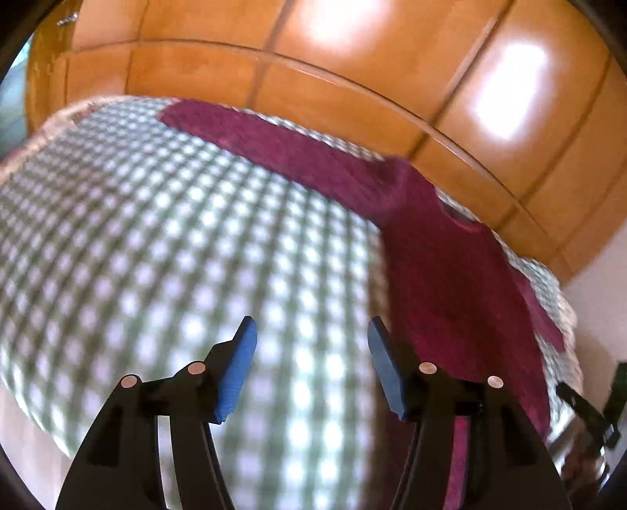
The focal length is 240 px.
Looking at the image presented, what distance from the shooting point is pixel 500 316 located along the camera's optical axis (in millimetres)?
279

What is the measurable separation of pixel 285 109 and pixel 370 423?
555 mm

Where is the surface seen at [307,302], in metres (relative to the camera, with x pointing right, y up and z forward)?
(-0.004, -0.032, 0.196)

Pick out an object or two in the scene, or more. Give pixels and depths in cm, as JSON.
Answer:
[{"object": "checked bedcover", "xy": [156, 243], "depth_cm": 16.9}]

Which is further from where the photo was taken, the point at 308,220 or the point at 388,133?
the point at 388,133

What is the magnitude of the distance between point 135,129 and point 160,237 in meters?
0.237

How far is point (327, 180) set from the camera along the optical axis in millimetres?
307

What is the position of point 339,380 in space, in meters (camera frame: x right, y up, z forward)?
(0.020, -0.086, 0.163)

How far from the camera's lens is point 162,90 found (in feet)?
1.260

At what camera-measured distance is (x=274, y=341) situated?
0.163m

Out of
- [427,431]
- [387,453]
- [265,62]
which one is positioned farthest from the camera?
[265,62]

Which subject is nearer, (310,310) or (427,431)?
(427,431)

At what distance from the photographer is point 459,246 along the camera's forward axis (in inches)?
13.79

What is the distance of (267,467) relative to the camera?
0.105 meters

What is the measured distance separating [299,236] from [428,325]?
0.157 metres

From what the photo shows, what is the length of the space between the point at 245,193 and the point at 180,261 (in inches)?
4.54

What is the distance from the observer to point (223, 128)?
30.5cm

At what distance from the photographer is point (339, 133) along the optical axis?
0.481 m
